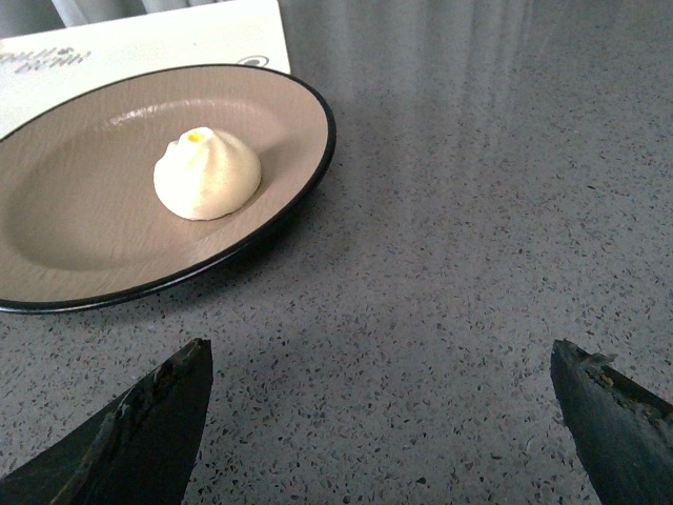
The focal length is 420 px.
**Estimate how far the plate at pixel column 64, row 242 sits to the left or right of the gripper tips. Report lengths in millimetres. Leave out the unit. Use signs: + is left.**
+160

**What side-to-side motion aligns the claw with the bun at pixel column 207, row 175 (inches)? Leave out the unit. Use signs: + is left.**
+2.9

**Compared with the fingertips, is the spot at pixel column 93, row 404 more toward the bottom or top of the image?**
bottom

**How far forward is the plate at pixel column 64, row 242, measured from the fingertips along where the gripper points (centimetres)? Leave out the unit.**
12.9

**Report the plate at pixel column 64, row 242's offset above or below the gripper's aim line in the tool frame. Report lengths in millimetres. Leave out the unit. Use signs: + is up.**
-39

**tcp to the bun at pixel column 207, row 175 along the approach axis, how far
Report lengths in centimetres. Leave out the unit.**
13.0

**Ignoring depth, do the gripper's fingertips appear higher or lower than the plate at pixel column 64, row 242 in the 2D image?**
lower

